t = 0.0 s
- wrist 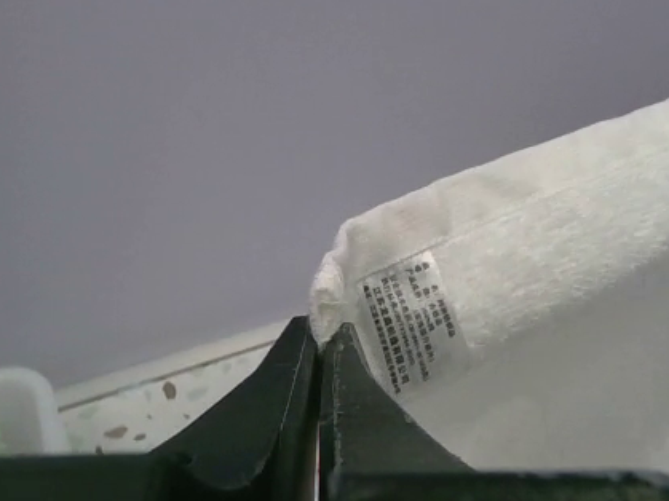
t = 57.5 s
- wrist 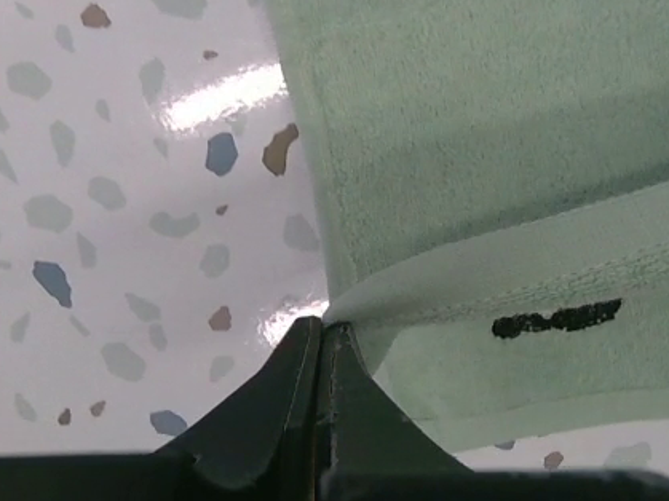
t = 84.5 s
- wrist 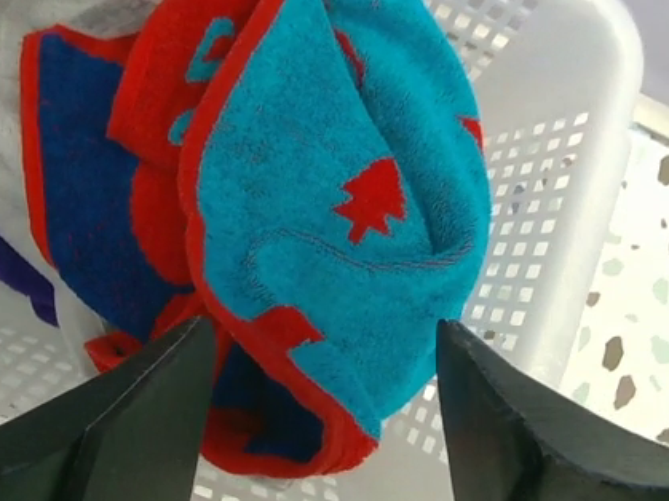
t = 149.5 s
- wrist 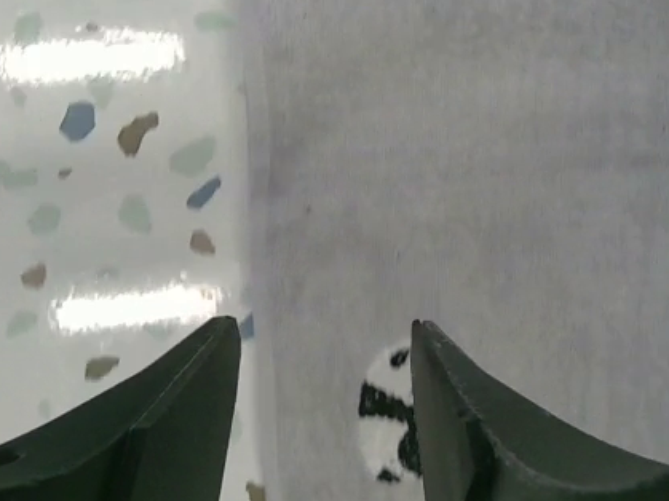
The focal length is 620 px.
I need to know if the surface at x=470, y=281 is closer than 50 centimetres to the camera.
yes
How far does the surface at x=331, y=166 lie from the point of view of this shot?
24.5 centimetres
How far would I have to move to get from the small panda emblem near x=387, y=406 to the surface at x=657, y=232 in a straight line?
13.6 centimetres
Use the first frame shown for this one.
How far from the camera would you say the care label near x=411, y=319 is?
16.3 centimetres
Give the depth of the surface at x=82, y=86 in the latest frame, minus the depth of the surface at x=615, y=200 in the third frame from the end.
4.1 centimetres
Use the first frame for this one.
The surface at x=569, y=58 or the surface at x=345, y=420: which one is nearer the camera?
the surface at x=345, y=420
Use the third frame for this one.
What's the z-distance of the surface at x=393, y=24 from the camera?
25.6 centimetres
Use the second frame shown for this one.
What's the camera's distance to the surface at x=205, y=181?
23.0 centimetres
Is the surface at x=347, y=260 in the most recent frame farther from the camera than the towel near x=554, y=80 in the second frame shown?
yes
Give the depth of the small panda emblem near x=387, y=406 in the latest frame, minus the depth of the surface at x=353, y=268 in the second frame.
4.0 centimetres
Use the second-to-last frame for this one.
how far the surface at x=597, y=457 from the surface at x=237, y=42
19.8 centimetres
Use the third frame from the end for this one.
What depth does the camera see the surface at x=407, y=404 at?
23.8 centimetres
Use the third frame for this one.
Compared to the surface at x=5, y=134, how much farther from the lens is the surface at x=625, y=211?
12.0 centimetres
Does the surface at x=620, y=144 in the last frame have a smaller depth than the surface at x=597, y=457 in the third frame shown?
no
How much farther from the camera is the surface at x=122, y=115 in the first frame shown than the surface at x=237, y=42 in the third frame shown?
21.5 centimetres
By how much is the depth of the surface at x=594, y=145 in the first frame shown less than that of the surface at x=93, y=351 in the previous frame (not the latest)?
5.4 centimetres
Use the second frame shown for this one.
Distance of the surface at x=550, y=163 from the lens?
20.6 centimetres
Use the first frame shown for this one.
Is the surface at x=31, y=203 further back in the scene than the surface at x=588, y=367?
yes
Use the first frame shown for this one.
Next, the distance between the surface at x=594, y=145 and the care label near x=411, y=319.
8.3 centimetres
